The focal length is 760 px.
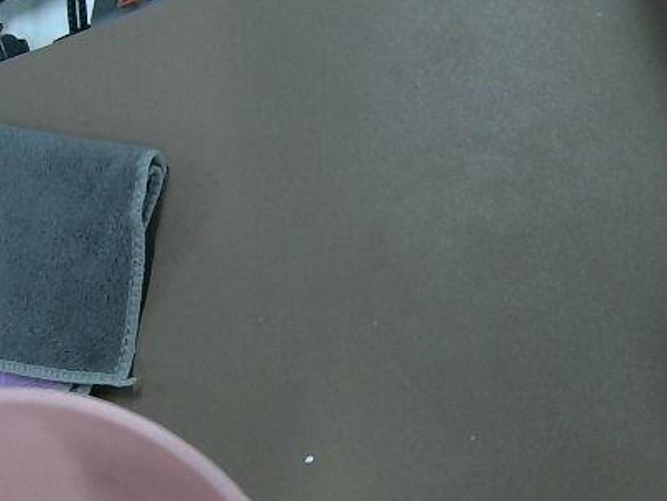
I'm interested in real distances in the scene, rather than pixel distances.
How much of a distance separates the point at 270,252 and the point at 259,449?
81 mm

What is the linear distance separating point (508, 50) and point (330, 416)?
0.534 feet

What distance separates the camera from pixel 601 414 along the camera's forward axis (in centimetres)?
27.3

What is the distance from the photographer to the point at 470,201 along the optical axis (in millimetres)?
306

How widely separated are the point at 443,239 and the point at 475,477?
0.091m

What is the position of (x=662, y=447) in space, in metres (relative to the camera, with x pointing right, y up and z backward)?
(0.111, -0.067, -0.265)

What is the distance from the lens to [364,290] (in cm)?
30.6

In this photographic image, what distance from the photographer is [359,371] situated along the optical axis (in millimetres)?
298

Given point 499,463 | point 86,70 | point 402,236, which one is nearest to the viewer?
point 499,463

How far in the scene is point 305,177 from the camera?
0.326 metres

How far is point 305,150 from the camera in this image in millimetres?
330

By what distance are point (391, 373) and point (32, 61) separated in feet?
0.793

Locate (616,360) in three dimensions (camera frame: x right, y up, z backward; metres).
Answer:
(0.100, -0.039, -0.277)

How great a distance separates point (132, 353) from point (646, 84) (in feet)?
0.753

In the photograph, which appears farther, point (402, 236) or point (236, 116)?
point (236, 116)

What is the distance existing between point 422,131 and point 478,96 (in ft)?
0.083

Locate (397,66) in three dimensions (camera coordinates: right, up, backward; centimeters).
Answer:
(2.6, 7.7, -33.0)

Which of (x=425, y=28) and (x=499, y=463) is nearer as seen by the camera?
(x=499, y=463)

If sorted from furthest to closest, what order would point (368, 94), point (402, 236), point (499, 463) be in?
1. point (368, 94)
2. point (402, 236)
3. point (499, 463)

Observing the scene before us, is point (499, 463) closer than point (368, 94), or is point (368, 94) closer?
point (499, 463)

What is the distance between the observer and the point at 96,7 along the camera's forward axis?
468 mm

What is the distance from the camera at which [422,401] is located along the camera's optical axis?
11.37 inches

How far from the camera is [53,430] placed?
171 millimetres
